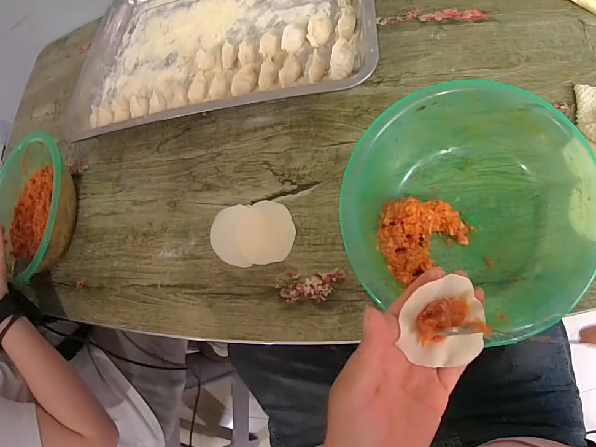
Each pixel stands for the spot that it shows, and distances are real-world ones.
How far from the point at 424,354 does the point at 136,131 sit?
0.48 m

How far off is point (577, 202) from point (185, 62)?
1.779 feet

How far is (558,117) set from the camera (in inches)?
10.77

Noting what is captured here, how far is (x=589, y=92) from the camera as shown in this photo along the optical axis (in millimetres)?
323

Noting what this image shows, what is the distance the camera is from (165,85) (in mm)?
514

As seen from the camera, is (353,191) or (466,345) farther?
(353,191)

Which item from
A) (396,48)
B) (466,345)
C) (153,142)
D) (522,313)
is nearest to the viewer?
(466,345)

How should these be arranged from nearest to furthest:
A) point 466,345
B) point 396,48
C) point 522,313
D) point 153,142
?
point 466,345 → point 522,313 → point 396,48 → point 153,142

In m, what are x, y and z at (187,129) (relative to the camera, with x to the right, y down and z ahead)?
(-0.154, -0.120, 0.484)

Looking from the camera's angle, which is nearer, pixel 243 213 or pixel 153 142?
pixel 243 213

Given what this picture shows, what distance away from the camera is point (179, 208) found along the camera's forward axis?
1.498 ft

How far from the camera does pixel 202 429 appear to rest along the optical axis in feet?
3.61

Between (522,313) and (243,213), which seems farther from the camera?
(243,213)

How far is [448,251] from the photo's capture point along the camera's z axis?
0.35 metres

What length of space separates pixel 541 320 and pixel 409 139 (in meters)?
0.21

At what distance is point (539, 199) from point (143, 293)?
1.536 feet

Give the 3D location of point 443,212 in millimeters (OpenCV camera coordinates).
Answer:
(138, -9, 343)

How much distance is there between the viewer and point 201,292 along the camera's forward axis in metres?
0.42

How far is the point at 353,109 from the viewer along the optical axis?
16.36 inches

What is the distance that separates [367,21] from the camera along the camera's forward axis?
0.39 metres

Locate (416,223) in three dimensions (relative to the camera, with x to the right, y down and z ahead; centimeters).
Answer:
(11.1, 0.1, 34.1)

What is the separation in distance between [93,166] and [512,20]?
25.30 inches

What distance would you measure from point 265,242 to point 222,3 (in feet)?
1.31
